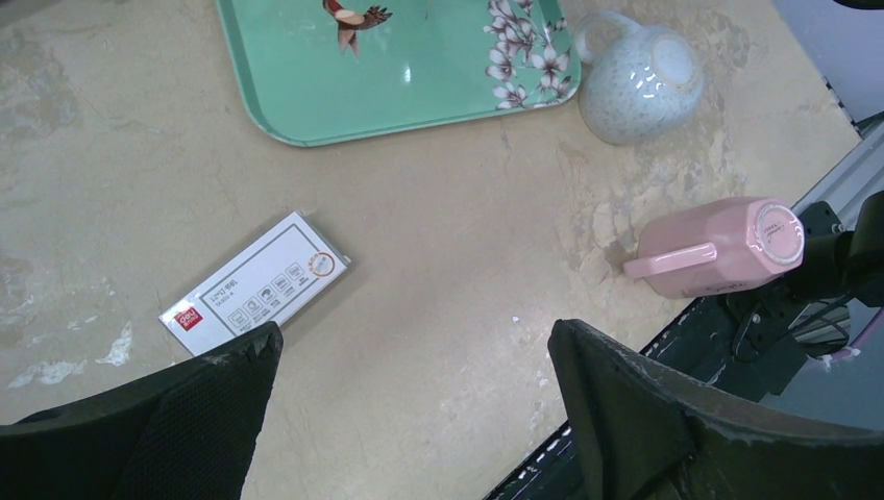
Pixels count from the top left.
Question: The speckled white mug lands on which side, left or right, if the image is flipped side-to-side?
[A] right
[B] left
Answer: B

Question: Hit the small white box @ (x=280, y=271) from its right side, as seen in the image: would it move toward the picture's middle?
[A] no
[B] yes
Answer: A

